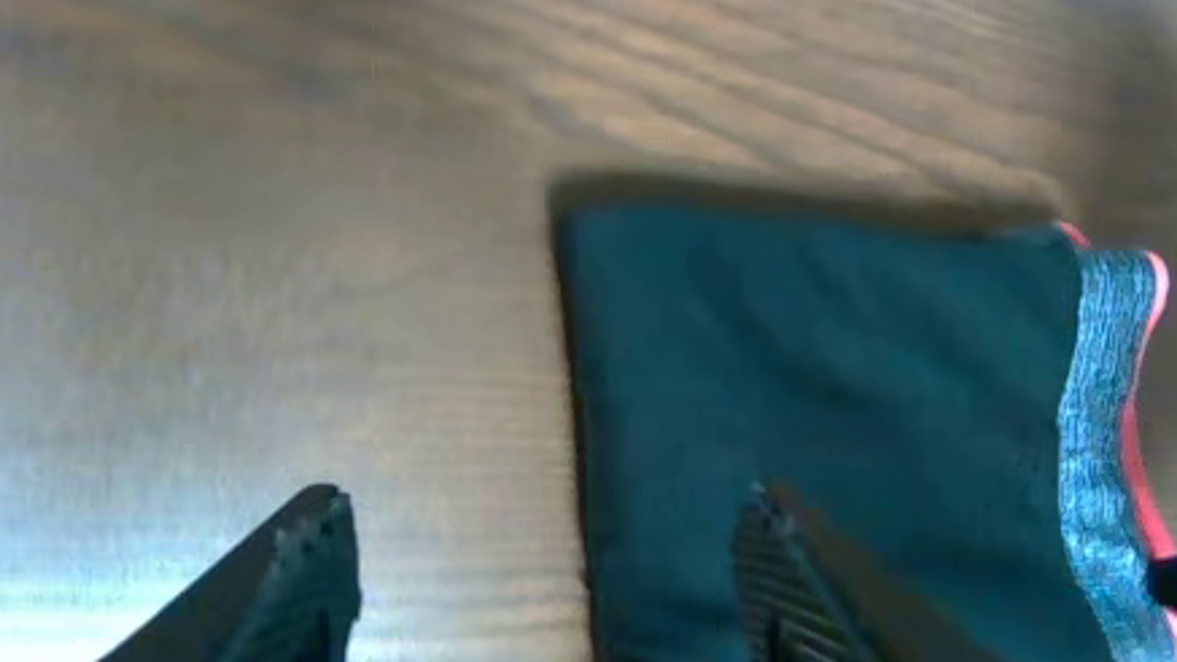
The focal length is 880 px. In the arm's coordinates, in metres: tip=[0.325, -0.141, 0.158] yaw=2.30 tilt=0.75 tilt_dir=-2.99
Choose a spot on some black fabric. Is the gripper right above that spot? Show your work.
Black fabric: pixel (817, 353)
Where the gripper would land: (275, 418)
Error right in the image ≈ 0.189 m
Error up in the image ≈ 0.019 m
Image right, in the arm's axes = (cos(yaw), sin(yaw)) = (cos(2.30), sin(2.30)) = (-0.666, 0.746)
Image up, in the arm's axes = (-sin(yaw), cos(yaw)) = (-0.746, -0.666)
Move = error right * image right + error up * image up = 0.189 * (-0.666, 0.746) + 0.019 * (-0.746, -0.666) = (-0.140, 0.128) m
New position = tip + move = (0.325, -0.141) + (-0.140, 0.128) = (0.185, -0.013) m
Length of the move = sqrt((-0.140)^2 + 0.128^2) = 0.190 m
Lined up (within 0.02 m)? 0.190 >= 0.02, so no
